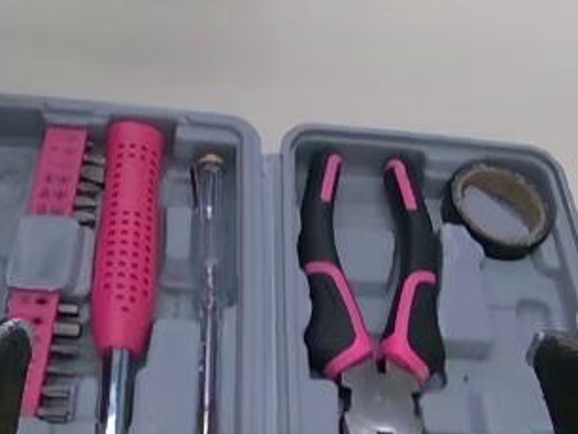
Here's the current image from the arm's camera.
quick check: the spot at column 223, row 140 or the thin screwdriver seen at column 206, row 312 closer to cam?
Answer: The thin screwdriver seen at column 206, row 312.
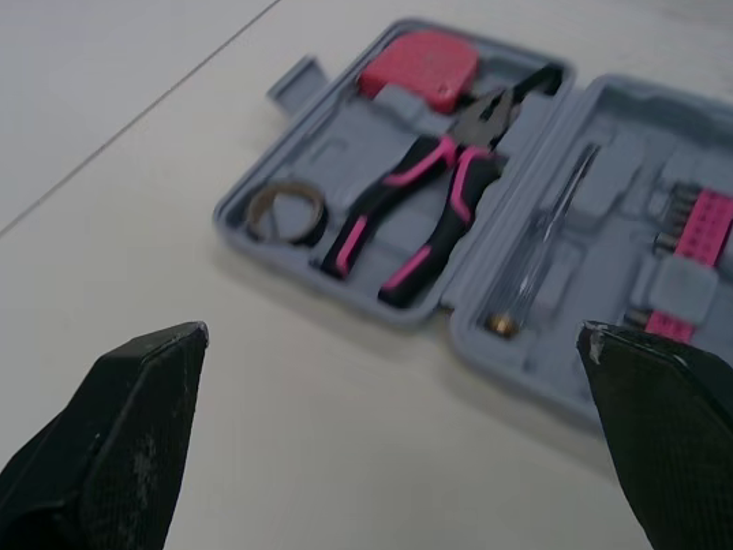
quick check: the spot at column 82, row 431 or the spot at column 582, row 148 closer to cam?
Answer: The spot at column 82, row 431.
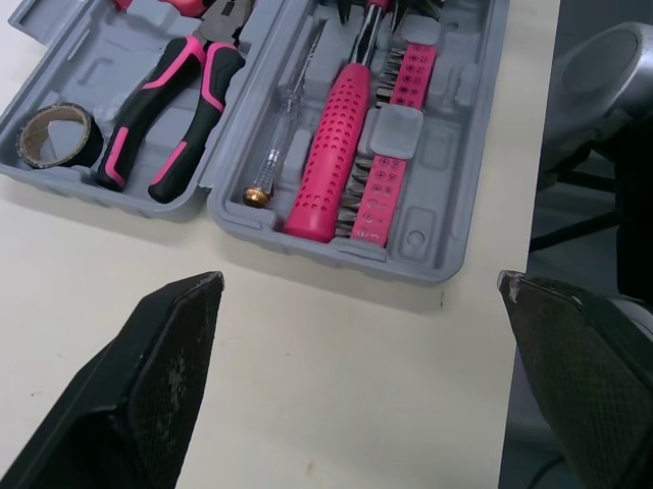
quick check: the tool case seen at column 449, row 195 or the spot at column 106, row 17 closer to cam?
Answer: The tool case seen at column 449, row 195.
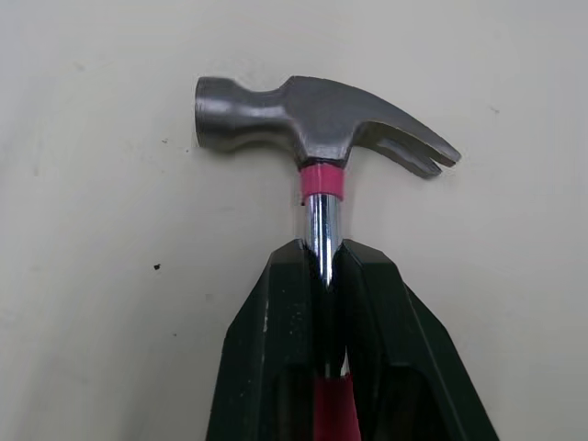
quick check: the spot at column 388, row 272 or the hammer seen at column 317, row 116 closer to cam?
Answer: The spot at column 388, row 272.
